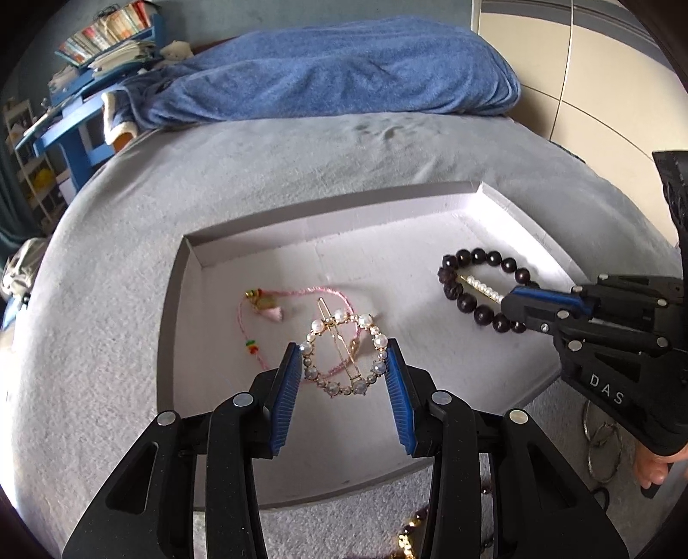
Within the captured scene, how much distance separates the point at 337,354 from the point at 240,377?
61 mm

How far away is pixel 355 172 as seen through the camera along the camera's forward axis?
12.55 inches

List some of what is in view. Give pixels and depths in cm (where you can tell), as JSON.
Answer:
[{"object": "bed", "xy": [300, 163], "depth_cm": 33.6}, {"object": "rumpled blue blanket", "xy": [344, 72], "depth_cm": 57.7}, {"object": "white tray", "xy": [267, 240], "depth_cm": 20.8}, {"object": "round pearl clip", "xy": [344, 357], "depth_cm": 15.3}, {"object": "pink cord bracelet", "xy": [292, 296]}]

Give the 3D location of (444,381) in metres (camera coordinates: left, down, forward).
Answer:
(-0.059, 0.057, 0.141)

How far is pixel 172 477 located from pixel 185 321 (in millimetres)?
127

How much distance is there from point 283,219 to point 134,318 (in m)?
0.15

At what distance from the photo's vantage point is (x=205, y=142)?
0.45 metres

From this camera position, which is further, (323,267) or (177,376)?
(323,267)

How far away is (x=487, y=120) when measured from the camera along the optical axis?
65.0 centimetres

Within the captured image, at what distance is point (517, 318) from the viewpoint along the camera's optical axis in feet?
0.46

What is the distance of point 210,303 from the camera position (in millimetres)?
179

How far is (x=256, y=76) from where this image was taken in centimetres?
55.9

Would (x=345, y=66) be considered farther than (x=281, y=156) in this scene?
Yes

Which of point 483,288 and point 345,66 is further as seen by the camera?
point 345,66

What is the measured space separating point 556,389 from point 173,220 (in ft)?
1.31

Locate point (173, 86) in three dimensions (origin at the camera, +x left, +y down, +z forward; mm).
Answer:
(498, -579, 489)

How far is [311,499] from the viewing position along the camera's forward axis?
0.321 ft

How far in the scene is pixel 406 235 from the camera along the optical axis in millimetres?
227
